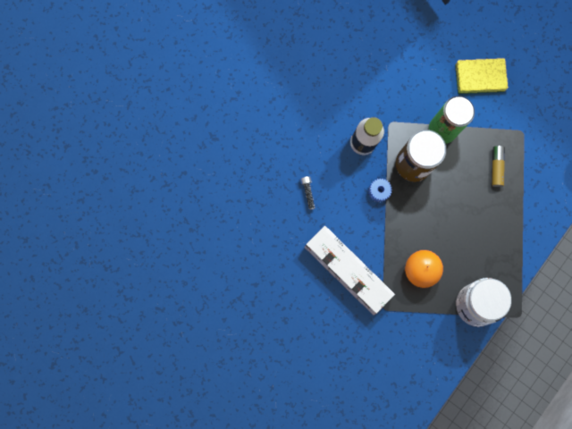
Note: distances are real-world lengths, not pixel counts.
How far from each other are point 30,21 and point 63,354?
586mm

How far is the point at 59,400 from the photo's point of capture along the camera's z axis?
1985 millimetres

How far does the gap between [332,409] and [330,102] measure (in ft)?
1.77

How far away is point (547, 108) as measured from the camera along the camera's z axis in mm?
2141

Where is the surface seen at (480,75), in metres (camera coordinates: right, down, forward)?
(0.346, -0.247, 2.116)

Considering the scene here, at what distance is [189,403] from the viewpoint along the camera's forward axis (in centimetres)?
200.1

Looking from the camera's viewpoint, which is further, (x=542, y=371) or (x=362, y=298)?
(x=542, y=371)

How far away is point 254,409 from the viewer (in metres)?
2.01

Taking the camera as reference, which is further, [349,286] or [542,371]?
[542,371]

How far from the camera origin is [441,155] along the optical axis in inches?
78.02

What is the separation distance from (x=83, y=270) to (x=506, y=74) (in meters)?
0.82

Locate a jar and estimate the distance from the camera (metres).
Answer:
[483,302], 1.969 metres

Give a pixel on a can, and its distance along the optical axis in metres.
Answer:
(452,118), 1.981 metres

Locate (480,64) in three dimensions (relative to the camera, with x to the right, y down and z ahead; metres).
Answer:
(0.346, -0.267, 2.119)

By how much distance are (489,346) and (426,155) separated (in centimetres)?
107.2

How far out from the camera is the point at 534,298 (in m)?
2.96

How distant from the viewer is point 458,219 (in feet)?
6.86

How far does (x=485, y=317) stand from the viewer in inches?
77.38

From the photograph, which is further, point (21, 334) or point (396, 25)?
point (396, 25)
